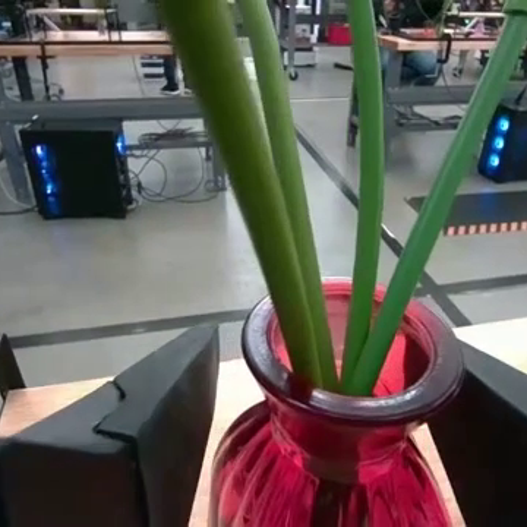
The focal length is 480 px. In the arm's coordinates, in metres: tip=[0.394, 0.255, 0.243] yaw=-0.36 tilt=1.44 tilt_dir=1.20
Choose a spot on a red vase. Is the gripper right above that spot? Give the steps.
Red vase: at (343, 426)
Going straight down, the gripper lands at: (325, 350)
Offset right in the picture ≈ -0.001 m
Offset up in the picture ≈ -0.037 m
Picture right, in the arm's axes = (cos(yaw), sin(yaw)) = (cos(-0.36), sin(-0.36)) = (0.936, -0.352)
Picture up, in the arm's axes = (-sin(yaw), cos(yaw)) = (0.352, 0.936)
Move = offset right · picture right + offset up · picture up = -0.001 · (0.936, -0.352) + (-0.037) · (0.352, 0.936) = (-0.014, -0.034) m
Goal = tip + move = (0.394, 0.255) + (-0.014, -0.034) = (0.380, 0.221) m
Distance to move = √((-0.014)² + (-0.034)²) = 0.037 m
Lined up (within 0.02 m)? 0.037 ≥ 0.02, so no
